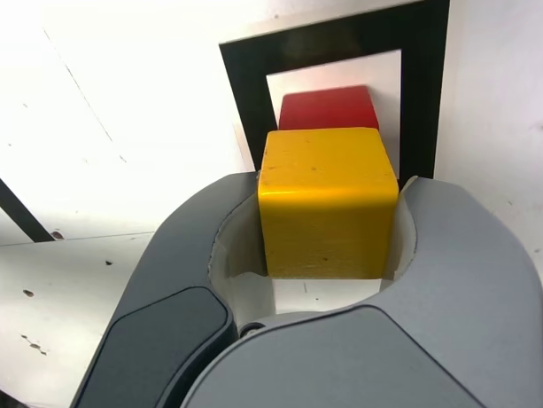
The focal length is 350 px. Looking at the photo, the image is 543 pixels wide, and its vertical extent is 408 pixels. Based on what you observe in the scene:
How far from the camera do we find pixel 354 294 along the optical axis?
268mm

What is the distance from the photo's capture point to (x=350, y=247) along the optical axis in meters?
0.105

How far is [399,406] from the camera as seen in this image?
0.160 feet

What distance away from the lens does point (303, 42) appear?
0.154 m

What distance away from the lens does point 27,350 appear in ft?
1.300

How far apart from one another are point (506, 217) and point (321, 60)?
0.146 m

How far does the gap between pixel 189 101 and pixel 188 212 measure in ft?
0.317

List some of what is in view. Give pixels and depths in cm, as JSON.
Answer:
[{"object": "red cube", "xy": [327, 107], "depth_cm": 15.2}, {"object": "yellow cube", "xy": [329, 200], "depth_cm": 9.6}]

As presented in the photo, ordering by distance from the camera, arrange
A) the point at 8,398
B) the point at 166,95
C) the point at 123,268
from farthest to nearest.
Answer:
the point at 8,398 → the point at 123,268 → the point at 166,95

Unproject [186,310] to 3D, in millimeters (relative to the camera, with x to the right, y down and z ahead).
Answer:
(-18, 22, 71)

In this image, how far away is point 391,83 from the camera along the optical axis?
162mm

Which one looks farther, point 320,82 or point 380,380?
point 320,82

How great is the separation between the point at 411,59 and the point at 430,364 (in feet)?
0.459

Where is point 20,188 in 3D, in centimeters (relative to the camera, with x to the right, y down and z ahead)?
(-16.8, -1.0, 22.7)

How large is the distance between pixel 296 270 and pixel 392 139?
103 mm

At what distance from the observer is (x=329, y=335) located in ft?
0.193

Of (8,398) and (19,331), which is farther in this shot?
(8,398)

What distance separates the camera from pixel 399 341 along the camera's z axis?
57mm
